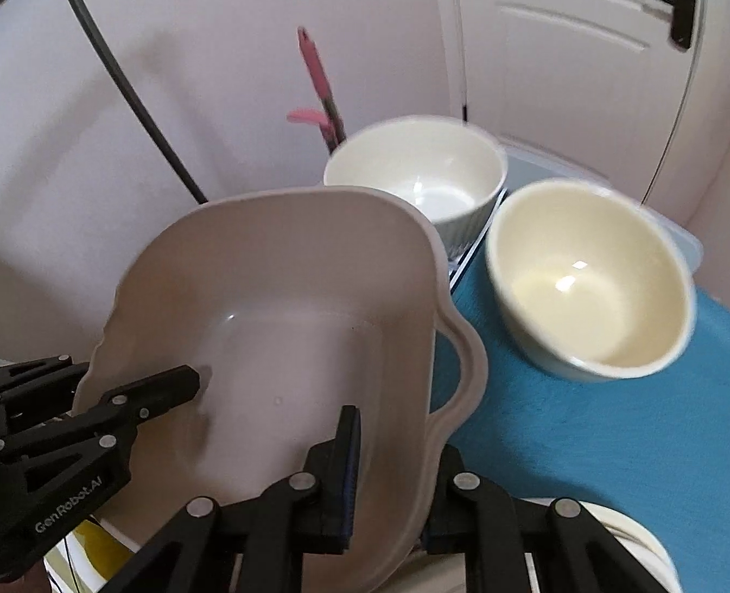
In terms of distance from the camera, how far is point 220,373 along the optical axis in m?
0.170

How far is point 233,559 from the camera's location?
58 millimetres

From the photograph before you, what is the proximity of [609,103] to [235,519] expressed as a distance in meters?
1.221

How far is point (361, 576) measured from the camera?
6.2 centimetres

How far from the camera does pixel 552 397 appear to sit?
153mm

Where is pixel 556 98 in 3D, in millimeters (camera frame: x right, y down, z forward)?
(620, -687, 836)

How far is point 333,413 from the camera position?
15.2cm

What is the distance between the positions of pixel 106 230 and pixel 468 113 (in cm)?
125.1

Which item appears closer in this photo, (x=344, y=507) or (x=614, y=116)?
(x=344, y=507)

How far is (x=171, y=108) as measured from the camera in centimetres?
43.9

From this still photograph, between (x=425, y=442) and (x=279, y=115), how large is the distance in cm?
72.5

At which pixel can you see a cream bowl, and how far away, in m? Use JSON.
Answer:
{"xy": [591, 277], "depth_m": 0.173}

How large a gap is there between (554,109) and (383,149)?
1.062m

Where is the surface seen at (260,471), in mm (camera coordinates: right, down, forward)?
(-52, 83, 140)

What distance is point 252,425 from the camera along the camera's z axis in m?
0.153

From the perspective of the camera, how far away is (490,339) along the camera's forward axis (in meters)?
0.180

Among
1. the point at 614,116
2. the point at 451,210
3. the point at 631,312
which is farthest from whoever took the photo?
the point at 614,116

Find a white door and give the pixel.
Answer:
(569,44)

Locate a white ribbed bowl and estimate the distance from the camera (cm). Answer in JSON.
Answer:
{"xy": [423, 174], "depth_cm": 22.9}

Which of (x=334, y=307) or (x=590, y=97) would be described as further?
(x=590, y=97)

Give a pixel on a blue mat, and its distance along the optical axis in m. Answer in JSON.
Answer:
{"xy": [596, 440], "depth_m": 0.134}
